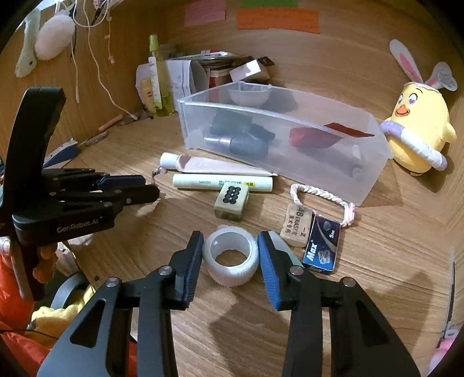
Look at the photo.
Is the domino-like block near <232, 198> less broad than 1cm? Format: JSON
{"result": false}
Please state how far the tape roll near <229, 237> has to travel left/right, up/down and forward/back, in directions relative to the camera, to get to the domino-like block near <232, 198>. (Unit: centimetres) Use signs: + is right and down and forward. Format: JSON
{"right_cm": 0.3, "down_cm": -2.7, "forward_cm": 3.7}
